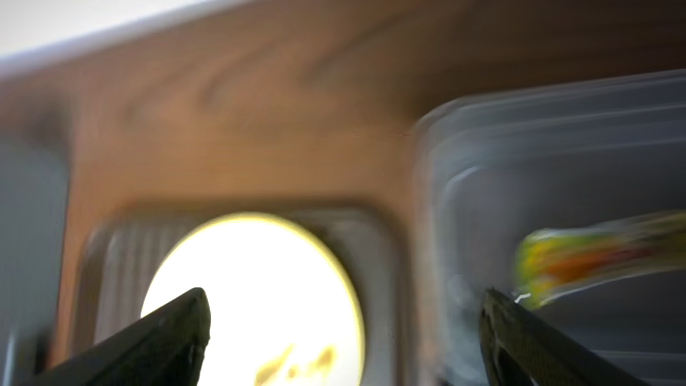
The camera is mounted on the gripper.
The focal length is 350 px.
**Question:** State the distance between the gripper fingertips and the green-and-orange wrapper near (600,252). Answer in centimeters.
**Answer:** 20.7

